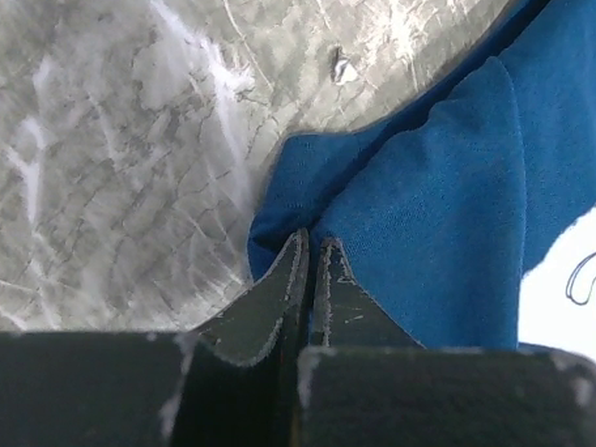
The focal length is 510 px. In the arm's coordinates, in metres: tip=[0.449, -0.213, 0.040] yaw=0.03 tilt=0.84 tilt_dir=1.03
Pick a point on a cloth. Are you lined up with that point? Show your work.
Cloth: at (528, 204)
Going straight down, the gripper lands at: (297, 236)
Error right in the picture ~ 0.087 m
Error up in the picture ~ 0.003 m
Picture right, in the arm's axes = (cos(yaw), sin(yaw)) = (cos(0.03), sin(0.03)) = (1.000, 0.030)
Picture up, in the arm's axes = (-sin(yaw), cos(yaw)) = (-0.030, 1.000)
Move = error right * picture right + error up * picture up = 0.087 * (1.000, 0.030) + 0.003 * (-0.030, 1.000) = (0.087, 0.006) m
New position = tip + move = (0.449, -0.213) + (0.087, 0.006) = (0.536, -0.207) m
Length of the move = sqrt(0.087**2 + 0.006**2) = 0.087 m
Lined up (within 0.02 m)? 0.087 >= 0.02, so no
